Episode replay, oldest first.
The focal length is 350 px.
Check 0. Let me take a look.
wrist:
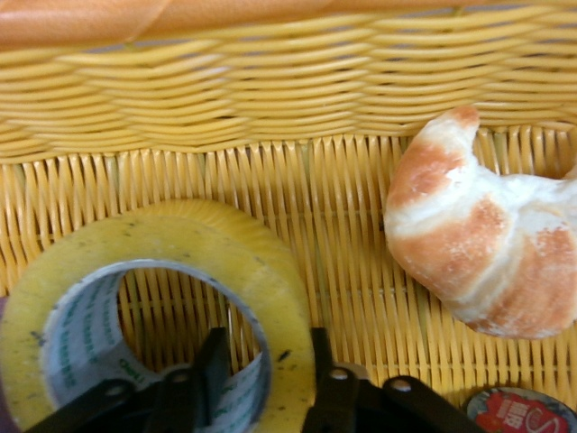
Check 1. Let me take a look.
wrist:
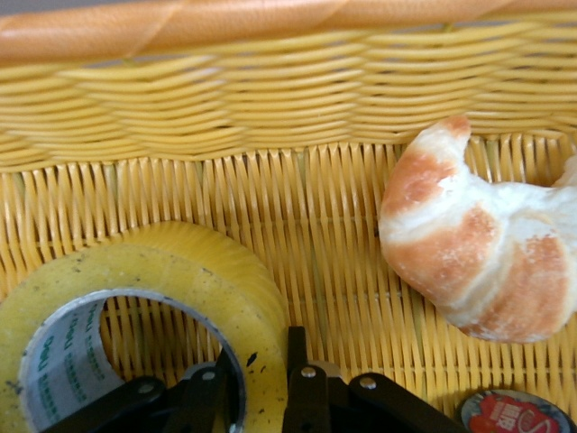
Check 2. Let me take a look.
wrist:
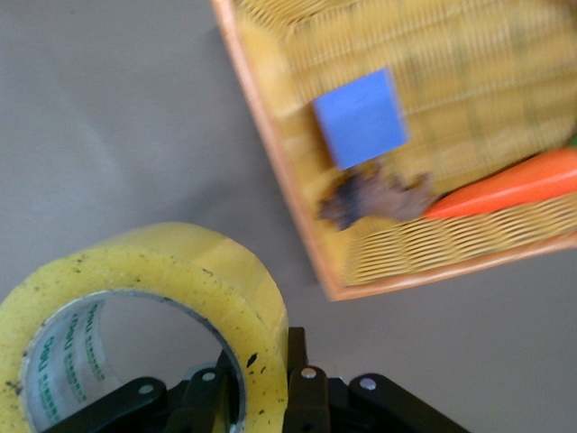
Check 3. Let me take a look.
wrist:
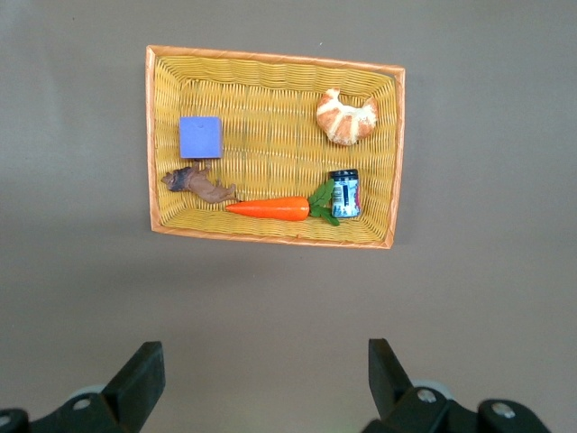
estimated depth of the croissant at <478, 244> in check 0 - 4.6 inches
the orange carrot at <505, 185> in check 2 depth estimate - 12.7 inches
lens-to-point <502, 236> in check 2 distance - 12.5 inches
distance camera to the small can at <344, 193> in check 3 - 22.5 inches
